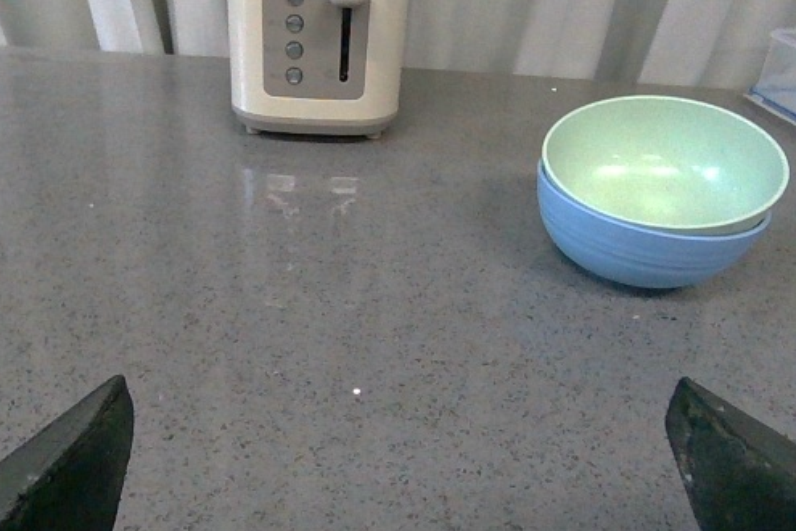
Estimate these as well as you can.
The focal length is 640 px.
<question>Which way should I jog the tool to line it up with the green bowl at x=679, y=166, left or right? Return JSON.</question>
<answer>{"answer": "right"}</answer>
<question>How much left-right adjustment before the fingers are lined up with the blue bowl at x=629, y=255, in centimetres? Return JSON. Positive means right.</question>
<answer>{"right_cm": 15.4}</answer>
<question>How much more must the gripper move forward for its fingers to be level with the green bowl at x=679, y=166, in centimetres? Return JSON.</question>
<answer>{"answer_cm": 32.5}</answer>
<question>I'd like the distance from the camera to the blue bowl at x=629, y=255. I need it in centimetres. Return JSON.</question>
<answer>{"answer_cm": 35.1}</answer>
